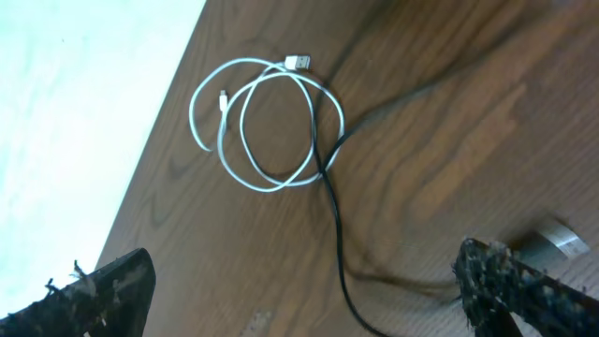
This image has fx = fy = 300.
Is the separation between point [537, 109] and the camera under 0.1 m?
Answer: No.
Distance of point [537, 109] relative to point [160, 73] in m? Reply in plain English.
Answer: About 0.408 m.
Give me the direct distance from point [211, 249] to point [20, 47]. (Unit: m) Reply in plain English.
Answer: Roughly 0.286 m.
How far does the camera sit from point [181, 34] in m? Reply in plain English.
Answer: Roughly 0.386 m.
Let me know whether point [380, 141] is farther from the camera than 0.1 m.
Answer: Yes.
Is point [20, 47] farther from the camera than point [160, 73]?
Answer: No.
From where this photo was taken, how far away is point [211, 249] in m? Reply in plain English.
Answer: Around 0.381 m.
